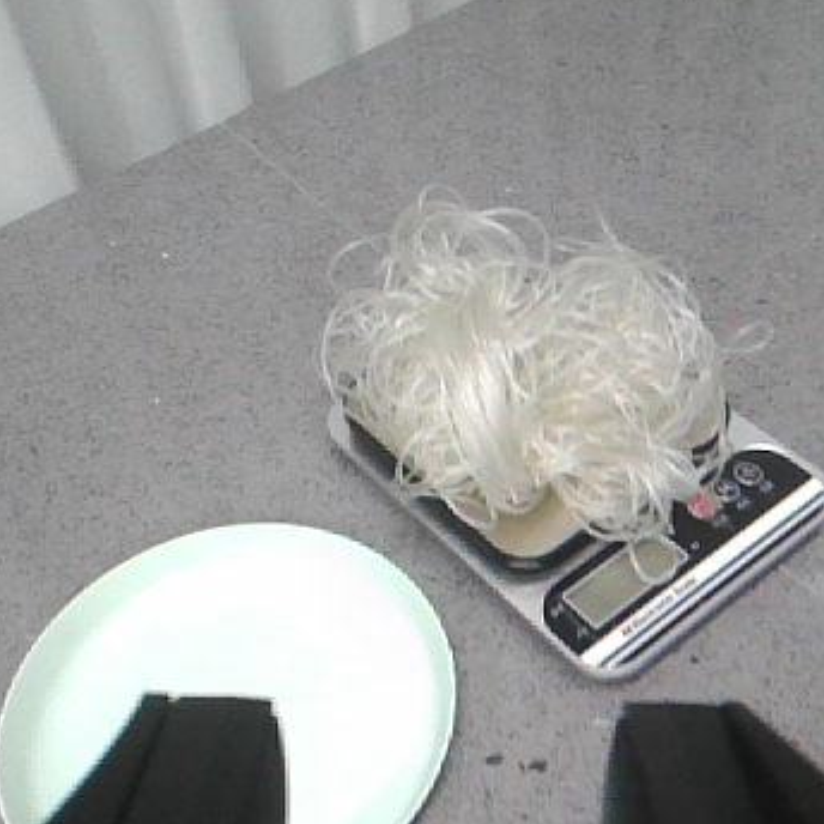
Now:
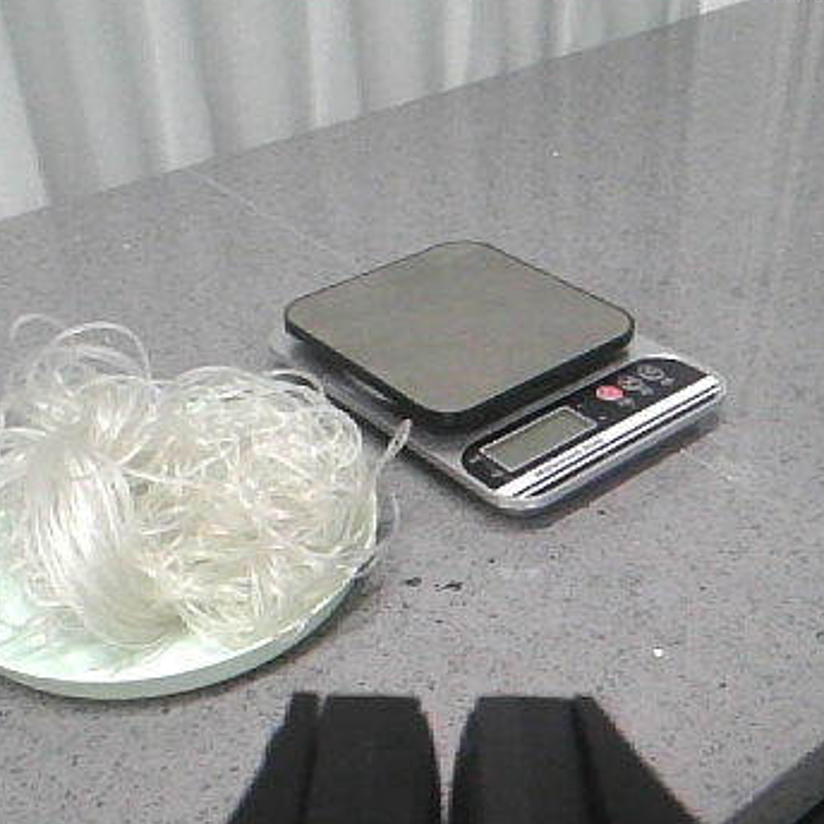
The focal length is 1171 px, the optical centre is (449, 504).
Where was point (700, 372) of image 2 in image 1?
[804, 472]
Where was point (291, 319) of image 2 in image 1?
[351, 411]
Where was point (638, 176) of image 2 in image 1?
[731, 124]
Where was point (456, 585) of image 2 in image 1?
[540, 765]
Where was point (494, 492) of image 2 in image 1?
[579, 659]
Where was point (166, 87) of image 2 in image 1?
[194, 40]
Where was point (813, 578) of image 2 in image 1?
out of view
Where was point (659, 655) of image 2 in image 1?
out of view
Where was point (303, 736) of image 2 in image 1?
on the gripper
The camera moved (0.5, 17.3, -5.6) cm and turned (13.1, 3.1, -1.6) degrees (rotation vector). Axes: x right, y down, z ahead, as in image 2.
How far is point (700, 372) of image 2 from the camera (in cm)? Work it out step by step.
Same point in image 1: (804, 472)
Lens distortion: small
Corrected for the turn = (804, 472) rotated by (-13.1, -3.1, 1.6) degrees = (739, 751)
Disparity in y = 751 - 372 = 379 px
Pixels from centre = 751 - 504 = 247 px
Depth = (focal length * move down - pixels from centre * move ahead) / disparity = (1171 * 17.3 - 247 * (-5.6)) / 379 = (20258.3 - (-1383.2)) / 379 = 21641.5 / 379 = 57.1 cm
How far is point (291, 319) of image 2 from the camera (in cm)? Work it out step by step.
Same point in image 1: (351, 411)
Lens distortion: small
Corrected for the turn = (351, 411) rotated by (-13.1, -3.1, 1.6) degrees = (284, 677)
Disparity in y = 677 - 319 = 358 px
Pixels from centre = 677 - 504 = 173 px
Depth = (focal length * move down - pixels from centre * move ahead) / disparity = (1171 * 17.3 - 173 * (-5.6)) / 358 = (20258.3 - (-968.8)) / 358 = 21227.1 / 358 = 59.3 cm
